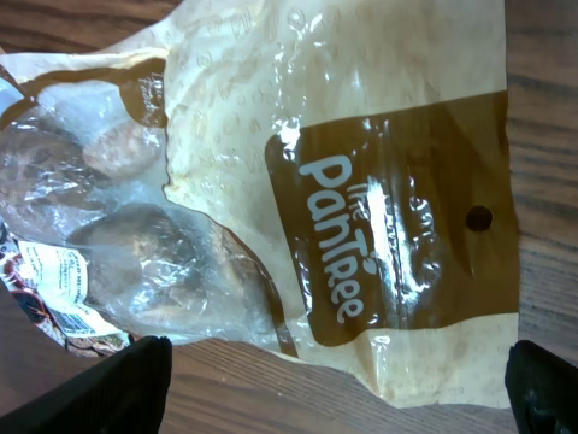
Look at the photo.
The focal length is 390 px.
In a list sorted by increasing x-coordinate, would an object exactly at the image centre come after or before the barcode?
=> After
If the barcode were pushed to the right in the image, would it end up nearer the photo's centre?
=> Yes
